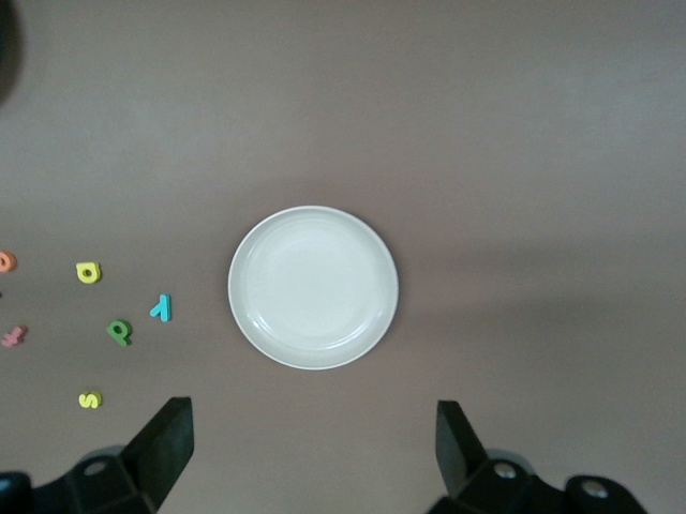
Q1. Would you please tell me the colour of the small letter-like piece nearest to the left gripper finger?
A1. It is yellow.

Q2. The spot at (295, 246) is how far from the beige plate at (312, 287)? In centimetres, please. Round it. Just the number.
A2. 5

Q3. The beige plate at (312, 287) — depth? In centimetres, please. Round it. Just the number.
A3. 50

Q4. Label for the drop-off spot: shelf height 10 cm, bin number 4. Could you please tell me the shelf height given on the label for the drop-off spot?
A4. The shelf height given on the label is 10 cm.

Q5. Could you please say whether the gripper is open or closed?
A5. The gripper is open.

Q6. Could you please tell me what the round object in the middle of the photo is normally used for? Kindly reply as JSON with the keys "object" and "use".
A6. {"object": "plate", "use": "serving or holding food"}

